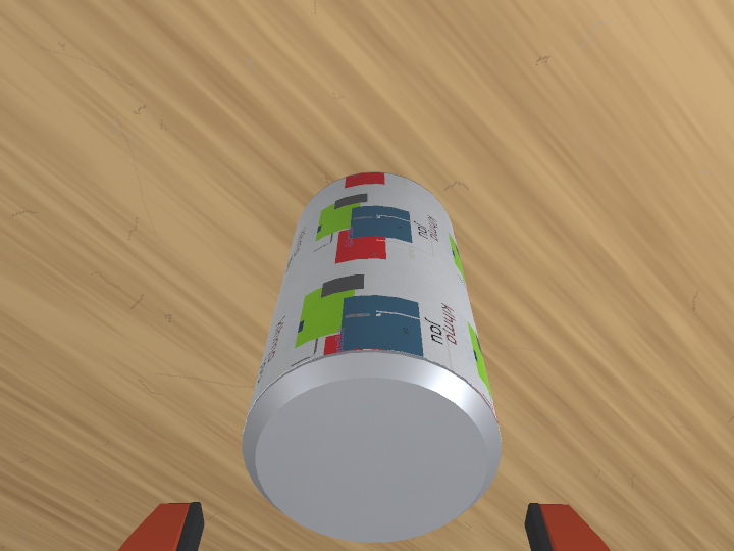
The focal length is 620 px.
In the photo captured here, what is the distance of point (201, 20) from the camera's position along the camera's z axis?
0.217 meters

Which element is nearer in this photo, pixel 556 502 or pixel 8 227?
pixel 8 227

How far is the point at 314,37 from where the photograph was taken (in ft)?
0.720

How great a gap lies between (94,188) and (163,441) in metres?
0.140

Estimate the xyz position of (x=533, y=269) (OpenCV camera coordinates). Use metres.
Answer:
(0.071, -0.002, 0.266)

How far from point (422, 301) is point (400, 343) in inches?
0.90

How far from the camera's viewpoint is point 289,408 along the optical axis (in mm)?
146

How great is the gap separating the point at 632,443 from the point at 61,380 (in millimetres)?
286

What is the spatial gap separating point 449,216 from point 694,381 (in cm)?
14.8

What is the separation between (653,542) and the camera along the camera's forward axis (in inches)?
13.96

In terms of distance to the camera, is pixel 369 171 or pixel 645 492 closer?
pixel 369 171

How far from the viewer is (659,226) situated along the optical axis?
25.4cm

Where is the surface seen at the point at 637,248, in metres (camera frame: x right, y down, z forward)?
(0.113, -0.011, 0.260)

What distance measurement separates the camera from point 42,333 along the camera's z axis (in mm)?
287

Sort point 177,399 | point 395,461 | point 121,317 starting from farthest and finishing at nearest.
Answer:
point 177,399 > point 121,317 > point 395,461

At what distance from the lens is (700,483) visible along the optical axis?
0.330 m

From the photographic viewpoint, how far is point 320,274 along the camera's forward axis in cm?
17.9
